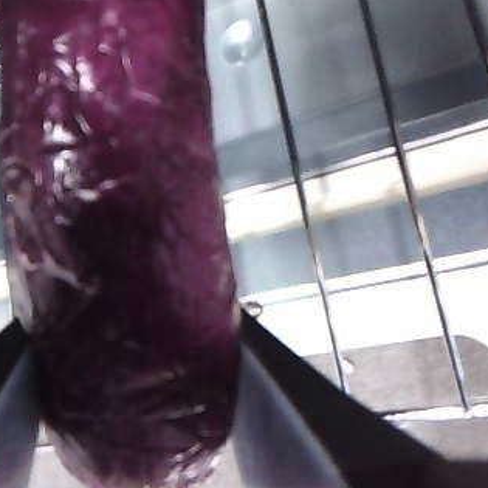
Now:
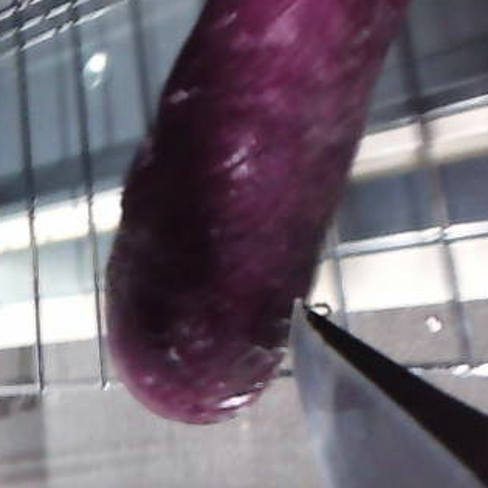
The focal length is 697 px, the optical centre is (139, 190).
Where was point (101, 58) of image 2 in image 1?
hidden
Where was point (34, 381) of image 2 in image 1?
out of view
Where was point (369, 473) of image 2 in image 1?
on the gripper
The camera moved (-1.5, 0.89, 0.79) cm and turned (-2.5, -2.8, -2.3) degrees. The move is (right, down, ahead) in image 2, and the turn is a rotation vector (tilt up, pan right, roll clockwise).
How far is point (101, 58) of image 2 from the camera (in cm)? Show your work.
Match in image 1: hidden, so can't triangulate
Estimated depth ≈ 27.0 cm
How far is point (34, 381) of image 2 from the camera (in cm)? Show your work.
Match in image 1: out of view, so can't triangulate
Estimated depth ≈ 29.9 cm
